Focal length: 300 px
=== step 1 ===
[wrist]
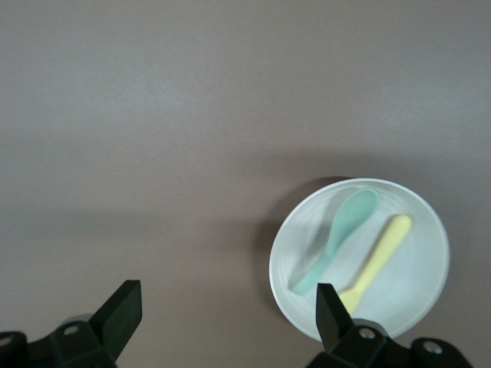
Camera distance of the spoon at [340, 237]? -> 33.2 centimetres
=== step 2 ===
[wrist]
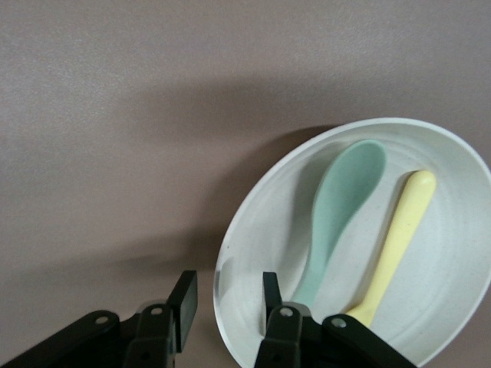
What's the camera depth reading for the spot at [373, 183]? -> 17.6 centimetres
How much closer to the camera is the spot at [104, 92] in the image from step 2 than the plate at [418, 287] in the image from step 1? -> 19.6 centimetres
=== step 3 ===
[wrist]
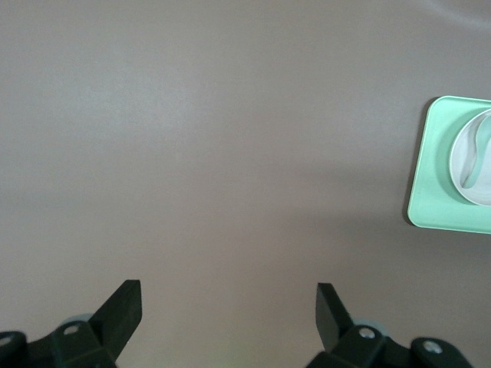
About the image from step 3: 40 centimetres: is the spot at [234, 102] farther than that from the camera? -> Yes
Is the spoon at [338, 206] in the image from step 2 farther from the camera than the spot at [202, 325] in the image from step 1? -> No
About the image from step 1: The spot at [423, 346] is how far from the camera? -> 9.6 centimetres
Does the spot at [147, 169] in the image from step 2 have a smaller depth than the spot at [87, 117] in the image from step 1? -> Yes
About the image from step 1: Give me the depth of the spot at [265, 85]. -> 31.6 centimetres
